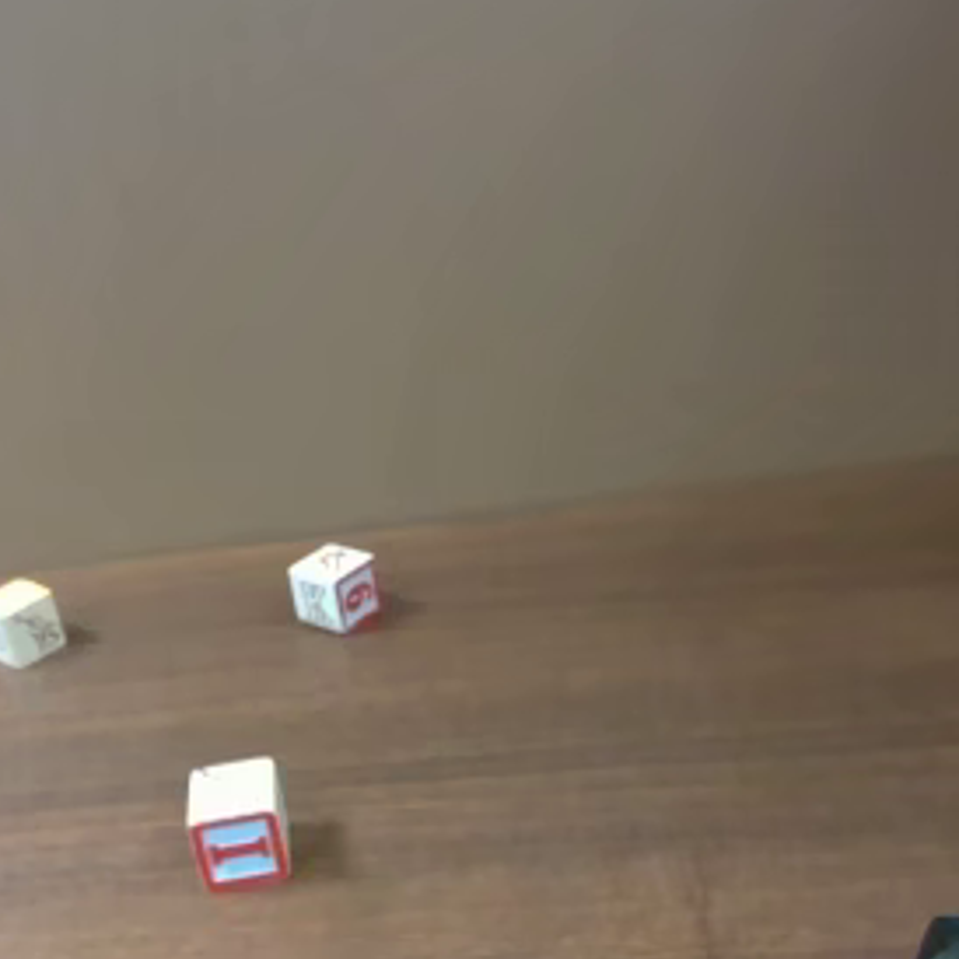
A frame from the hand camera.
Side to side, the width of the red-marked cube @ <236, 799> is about 3.2 cm.
